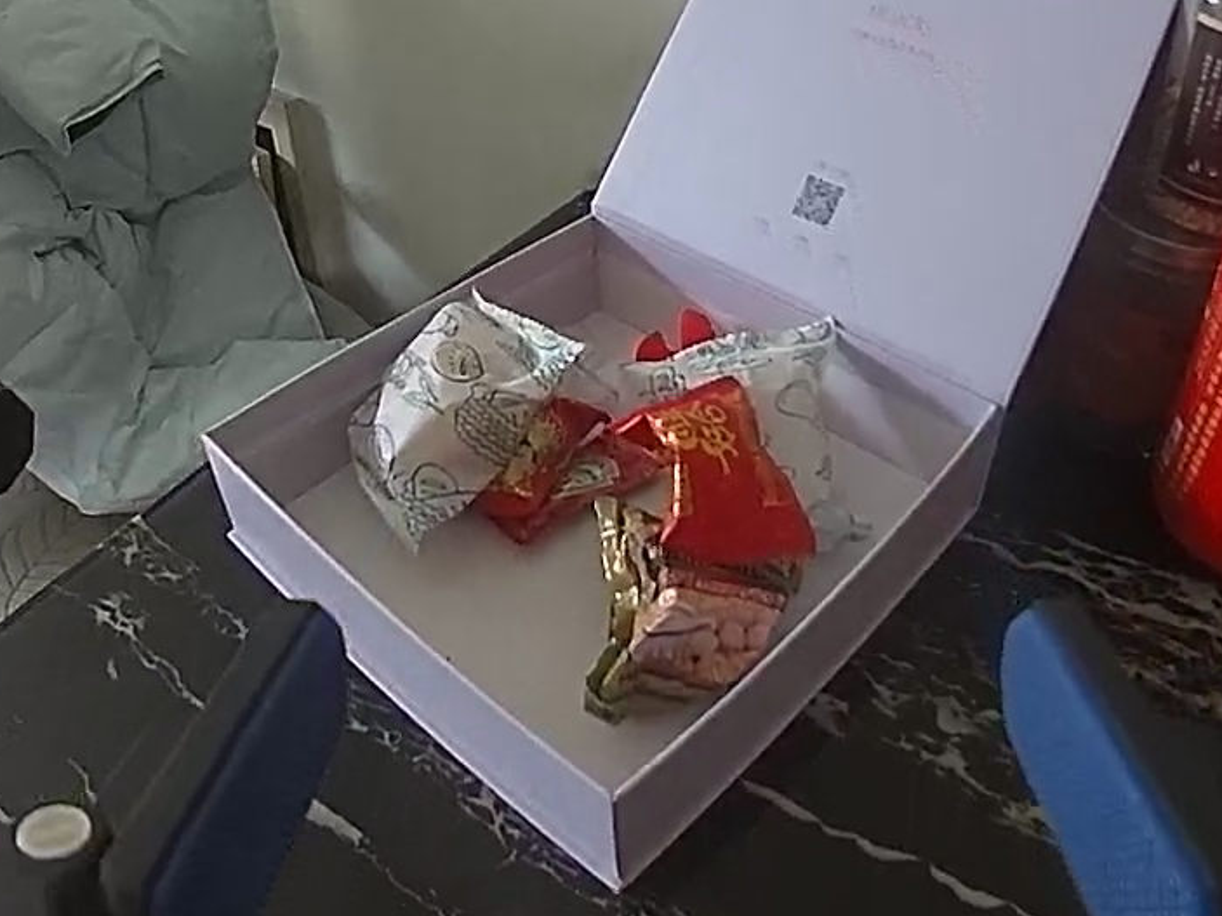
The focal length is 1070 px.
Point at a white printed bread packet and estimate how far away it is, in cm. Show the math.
Pixel: (456, 398)
Edge pixels: (393, 366), (512, 458)
Apparent span = sqrt((512 - 393)^2 + (458 - 366)^2) = 150 px
Physical span ≈ 6.1 cm
Depth = focal length * physical span / apparent span = 1070 * 6.1 / 150 = 43.5 cm
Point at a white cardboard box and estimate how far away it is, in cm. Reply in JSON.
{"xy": [890, 92], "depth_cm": 44.8}
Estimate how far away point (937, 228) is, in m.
0.428
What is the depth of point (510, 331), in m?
0.440
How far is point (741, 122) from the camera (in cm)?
48.3
